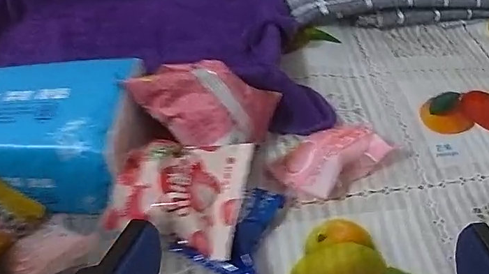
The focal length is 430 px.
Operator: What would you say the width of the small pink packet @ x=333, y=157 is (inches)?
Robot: 1.5 in
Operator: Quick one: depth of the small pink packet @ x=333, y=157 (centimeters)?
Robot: 25.0 cm
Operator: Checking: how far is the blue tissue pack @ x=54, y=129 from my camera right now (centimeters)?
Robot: 21.1 cm
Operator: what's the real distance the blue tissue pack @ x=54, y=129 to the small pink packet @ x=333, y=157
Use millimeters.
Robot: 162 mm
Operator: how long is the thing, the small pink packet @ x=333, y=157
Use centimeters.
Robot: 6.1 cm
